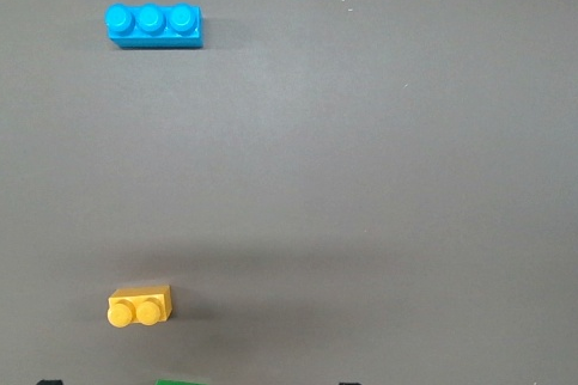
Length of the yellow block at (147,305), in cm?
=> 6.8
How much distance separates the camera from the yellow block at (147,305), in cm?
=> 49.6
